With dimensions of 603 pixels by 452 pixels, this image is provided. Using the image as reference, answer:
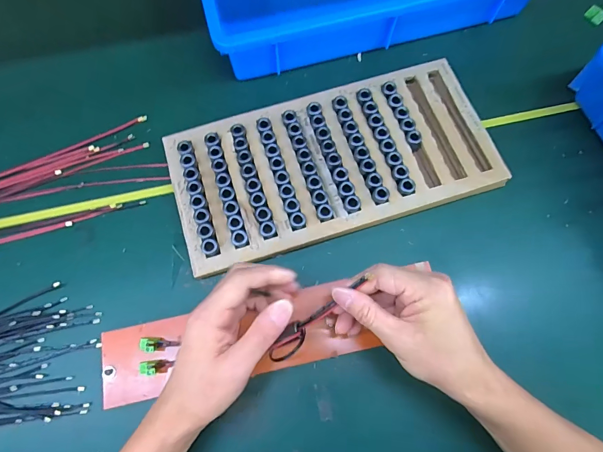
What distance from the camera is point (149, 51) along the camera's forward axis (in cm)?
53.8

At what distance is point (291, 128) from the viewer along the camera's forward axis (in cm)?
40.5

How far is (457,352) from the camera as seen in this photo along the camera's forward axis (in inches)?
10.24

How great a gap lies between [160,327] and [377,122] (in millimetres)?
322

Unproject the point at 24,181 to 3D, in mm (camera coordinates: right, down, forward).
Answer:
(-329, -52, 419)

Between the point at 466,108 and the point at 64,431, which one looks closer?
the point at 64,431

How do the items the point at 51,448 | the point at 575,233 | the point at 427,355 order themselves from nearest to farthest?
the point at 427,355 < the point at 51,448 < the point at 575,233

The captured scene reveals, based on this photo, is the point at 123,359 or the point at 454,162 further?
the point at 454,162

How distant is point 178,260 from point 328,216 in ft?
0.568

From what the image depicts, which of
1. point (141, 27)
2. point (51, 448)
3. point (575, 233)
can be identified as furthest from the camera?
point (141, 27)

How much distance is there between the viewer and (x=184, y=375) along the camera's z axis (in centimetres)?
27.4

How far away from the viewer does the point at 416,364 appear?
0.271 meters

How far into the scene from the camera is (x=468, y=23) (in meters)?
0.463

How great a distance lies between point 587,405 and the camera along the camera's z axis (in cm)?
35.3

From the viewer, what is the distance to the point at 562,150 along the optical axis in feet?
1.382

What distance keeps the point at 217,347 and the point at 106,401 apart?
0.150m

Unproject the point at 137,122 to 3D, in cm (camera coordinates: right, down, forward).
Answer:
(-20.7, -13.1, 44.5)

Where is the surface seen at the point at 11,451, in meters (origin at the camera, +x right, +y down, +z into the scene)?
(-0.269, 0.209, 0.327)

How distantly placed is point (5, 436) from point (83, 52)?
19.83 inches

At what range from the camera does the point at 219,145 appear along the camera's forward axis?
401 mm

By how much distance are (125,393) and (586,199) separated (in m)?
0.525

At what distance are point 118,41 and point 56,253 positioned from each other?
0.343 metres

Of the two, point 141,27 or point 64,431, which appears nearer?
point 64,431
